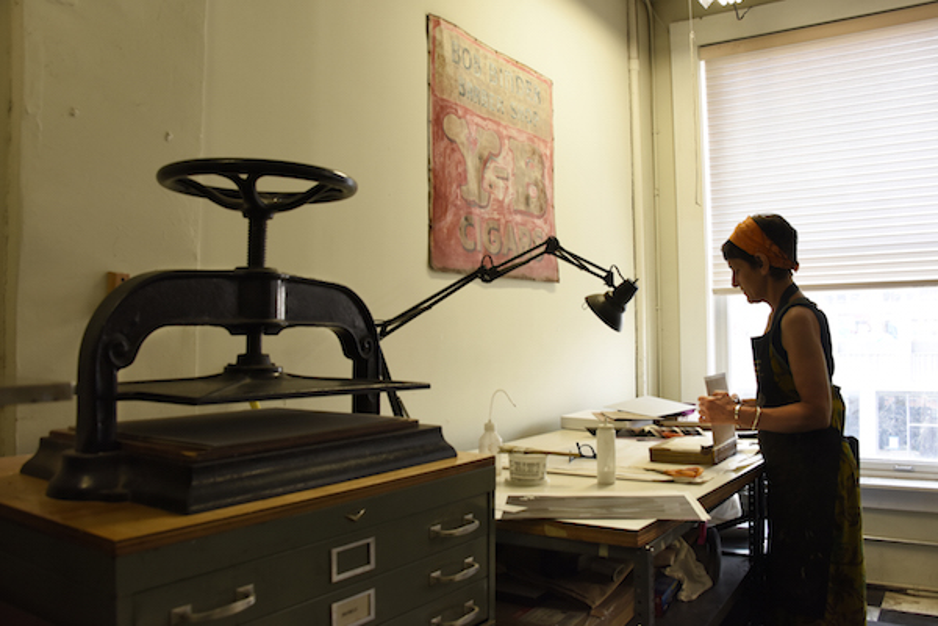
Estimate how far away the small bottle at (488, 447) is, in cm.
210.2
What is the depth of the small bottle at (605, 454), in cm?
184.3
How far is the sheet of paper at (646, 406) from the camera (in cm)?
288.3
